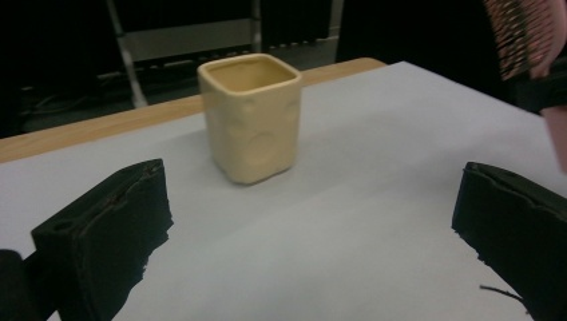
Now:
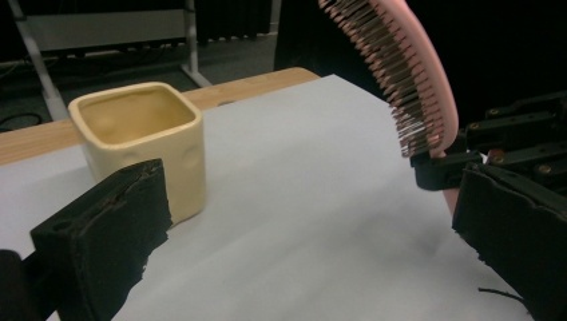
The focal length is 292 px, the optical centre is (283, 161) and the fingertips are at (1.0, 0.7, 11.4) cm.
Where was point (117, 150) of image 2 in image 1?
[240, 96]
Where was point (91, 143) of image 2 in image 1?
[221, 92]
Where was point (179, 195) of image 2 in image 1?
[278, 147]
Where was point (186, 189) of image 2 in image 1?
[284, 141]
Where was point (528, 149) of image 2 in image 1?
out of view
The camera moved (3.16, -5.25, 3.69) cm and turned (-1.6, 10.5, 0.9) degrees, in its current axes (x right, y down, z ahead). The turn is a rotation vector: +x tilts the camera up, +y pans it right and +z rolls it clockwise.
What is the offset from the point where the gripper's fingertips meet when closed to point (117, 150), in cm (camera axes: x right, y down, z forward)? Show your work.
Same point in image 1: (240, 96)
Lens distortion: small
Corrected for the turn = (240, 96) rotated by (1.6, -10.5, -0.9) degrees = (181, 85)
Disparity in y = 85 - 150 = -65 px
Pixels from centre = 85 - 161 = -76 px
Depth = (focal length · move down - pixels from centre · move ahead) / disparity = (292 · (-5.25) - (-76) · 3.69) / (-65) = (-1533 - (-280.44)) / (-65) = -1252.56 / (-65) = 19.3 cm
Right of the camera ≈ -11.2 cm
Down from the camera ≈ -0.7 cm
From the fingertips = (right, down, depth) - fingertips = (-11.2, -0.7, 19.3) - (1.0, 0.7, 11.4) = (-12.2, -1.4, 7.9) cm
Is that point where the fingertips would close? no
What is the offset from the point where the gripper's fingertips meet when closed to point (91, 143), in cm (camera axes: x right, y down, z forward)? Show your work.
Same point in image 1: (221, 92)
Lens distortion: small
Corrected for the turn = (221, 92) rotated by (1.6, -10.5, -0.9) degrees = (160, 80)
Disparity in x = 160 - 91 = 69 px
Pixels from centre = 160 - 283 = -123 px
Depth = (focal length · move right - pixels from centre · move ahead) / disparity = (292 · 3.16 - (-123) · 3.69) / 69 = (922.72 - (-453.87)) / 69 = 1376.59 / 69 = 20.0 cm
Right of the camera ≈ -13.3 cm
Down from the camera ≈ -1.2 cm
From the fingertips = (right, down, depth) - fingertips = (-13.3, -1.2, 20.0) - (1.0, 0.7, 11.4) = (-14.3, -1.9, 8.6) cm
Is that point where the fingertips would close? no
